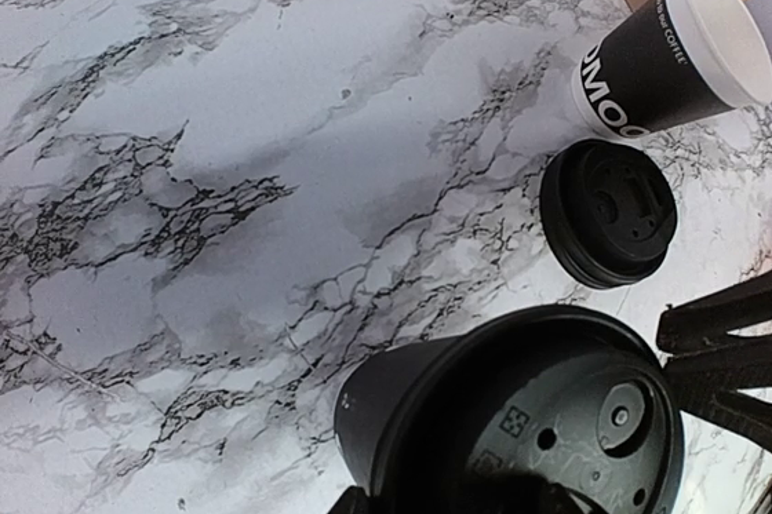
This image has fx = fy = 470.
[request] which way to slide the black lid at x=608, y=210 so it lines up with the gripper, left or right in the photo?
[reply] Left.
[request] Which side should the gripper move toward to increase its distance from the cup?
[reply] Left.
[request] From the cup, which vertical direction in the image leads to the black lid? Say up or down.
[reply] Down.
